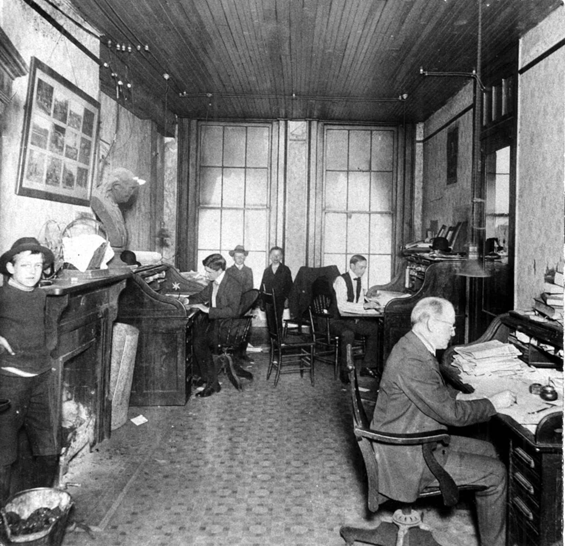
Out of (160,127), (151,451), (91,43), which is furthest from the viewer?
(160,127)

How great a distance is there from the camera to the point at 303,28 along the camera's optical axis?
501 cm

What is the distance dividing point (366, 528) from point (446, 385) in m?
1.24

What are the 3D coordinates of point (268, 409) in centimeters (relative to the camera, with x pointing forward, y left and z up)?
(523, 14, -133)

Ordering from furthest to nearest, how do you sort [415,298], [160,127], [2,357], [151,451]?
[160,127] → [415,298] → [151,451] → [2,357]

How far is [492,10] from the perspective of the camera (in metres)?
4.43

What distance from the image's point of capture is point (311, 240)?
9117mm

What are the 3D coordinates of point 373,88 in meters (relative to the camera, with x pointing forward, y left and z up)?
(7.00, -1.19, 2.40)

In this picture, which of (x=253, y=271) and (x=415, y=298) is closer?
(x=415, y=298)

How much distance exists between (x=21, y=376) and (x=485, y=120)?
5347mm

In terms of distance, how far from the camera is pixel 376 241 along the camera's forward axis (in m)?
9.20

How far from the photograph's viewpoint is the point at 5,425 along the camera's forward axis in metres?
2.84

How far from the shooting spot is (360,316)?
6234 mm

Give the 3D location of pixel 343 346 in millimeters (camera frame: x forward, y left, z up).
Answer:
(6508, -738, -888)

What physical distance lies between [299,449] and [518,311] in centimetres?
198

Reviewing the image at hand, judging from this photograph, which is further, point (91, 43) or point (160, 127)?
point (160, 127)

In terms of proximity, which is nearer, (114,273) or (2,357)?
(2,357)

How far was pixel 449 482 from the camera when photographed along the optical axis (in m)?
2.53

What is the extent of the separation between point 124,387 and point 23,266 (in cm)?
210

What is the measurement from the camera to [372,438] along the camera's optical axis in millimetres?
2492

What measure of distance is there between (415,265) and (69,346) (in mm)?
4872

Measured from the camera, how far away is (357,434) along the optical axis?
8.33ft

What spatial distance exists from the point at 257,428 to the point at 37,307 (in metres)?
2.41
